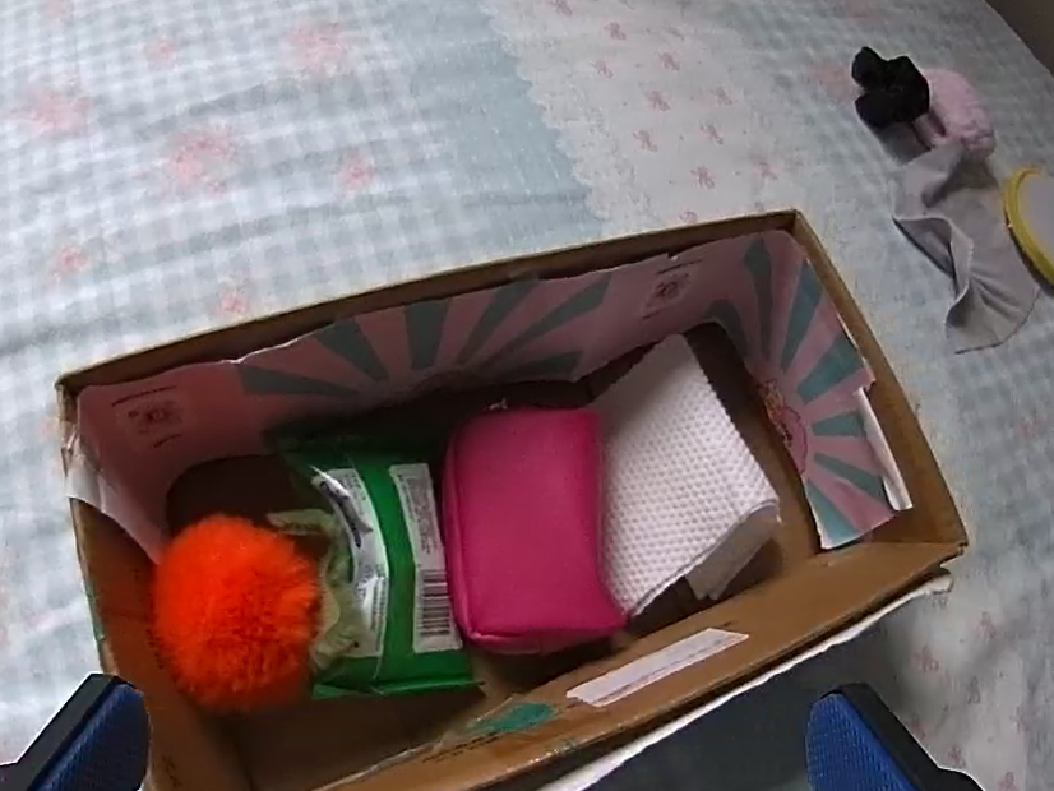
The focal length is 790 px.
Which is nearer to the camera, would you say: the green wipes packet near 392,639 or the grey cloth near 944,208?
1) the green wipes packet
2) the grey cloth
1
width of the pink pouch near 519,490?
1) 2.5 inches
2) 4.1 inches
1
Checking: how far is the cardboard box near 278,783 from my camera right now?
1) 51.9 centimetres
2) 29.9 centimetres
2
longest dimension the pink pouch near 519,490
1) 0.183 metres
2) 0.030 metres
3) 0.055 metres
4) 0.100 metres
4
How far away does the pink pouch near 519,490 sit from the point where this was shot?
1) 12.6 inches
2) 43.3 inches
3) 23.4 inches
1
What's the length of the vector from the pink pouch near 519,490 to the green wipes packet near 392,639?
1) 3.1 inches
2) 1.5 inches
1
